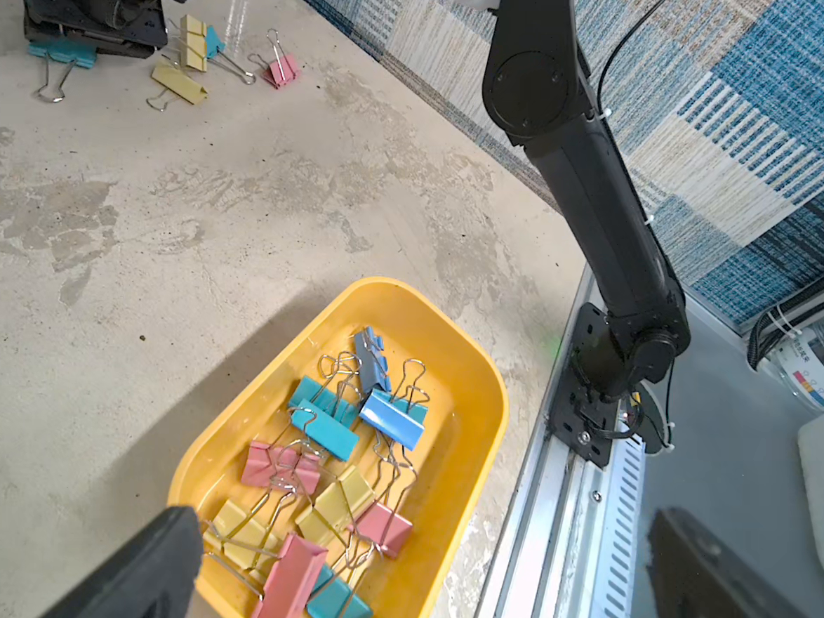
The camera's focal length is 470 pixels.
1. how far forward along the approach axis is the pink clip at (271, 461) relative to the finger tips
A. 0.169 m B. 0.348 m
A
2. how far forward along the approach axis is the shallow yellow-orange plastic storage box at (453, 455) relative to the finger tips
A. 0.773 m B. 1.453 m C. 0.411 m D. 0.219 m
D
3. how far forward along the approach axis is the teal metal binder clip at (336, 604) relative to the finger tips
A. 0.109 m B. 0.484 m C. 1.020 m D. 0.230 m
A
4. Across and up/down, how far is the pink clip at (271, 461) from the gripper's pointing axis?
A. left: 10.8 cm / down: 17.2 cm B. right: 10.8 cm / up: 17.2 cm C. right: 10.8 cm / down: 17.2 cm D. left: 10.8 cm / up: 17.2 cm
A
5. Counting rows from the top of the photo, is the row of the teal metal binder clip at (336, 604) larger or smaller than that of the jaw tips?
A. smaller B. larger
B
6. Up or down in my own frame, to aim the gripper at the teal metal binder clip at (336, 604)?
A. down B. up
A
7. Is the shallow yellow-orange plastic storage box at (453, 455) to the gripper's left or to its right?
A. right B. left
A
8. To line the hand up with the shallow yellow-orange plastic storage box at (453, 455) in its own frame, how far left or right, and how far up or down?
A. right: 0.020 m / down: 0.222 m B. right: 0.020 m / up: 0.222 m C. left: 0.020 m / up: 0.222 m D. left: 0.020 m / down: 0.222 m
A
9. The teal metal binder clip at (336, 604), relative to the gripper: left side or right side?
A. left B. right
A
